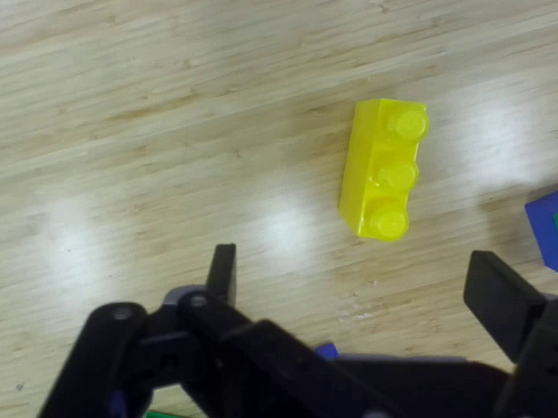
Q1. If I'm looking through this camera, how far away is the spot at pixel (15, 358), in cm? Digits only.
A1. 40.5

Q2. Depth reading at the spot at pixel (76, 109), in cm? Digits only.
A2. 35.5

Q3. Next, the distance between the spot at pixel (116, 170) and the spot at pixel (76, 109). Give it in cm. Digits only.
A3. 5.9

